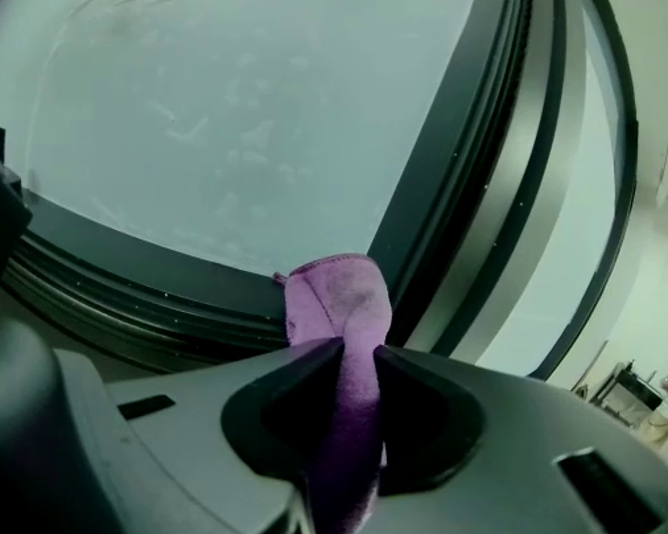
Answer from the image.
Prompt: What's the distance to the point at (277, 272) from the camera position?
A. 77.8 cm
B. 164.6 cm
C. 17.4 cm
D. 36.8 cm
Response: C

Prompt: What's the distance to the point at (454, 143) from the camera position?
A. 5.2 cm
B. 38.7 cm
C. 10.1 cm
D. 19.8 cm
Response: C

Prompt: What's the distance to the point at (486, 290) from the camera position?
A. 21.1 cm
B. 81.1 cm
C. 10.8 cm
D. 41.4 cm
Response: C

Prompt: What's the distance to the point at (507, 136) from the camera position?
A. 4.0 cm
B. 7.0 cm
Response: B

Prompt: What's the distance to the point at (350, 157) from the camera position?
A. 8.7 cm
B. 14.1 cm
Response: B

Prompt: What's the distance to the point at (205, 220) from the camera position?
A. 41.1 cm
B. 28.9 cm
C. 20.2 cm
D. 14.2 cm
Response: D

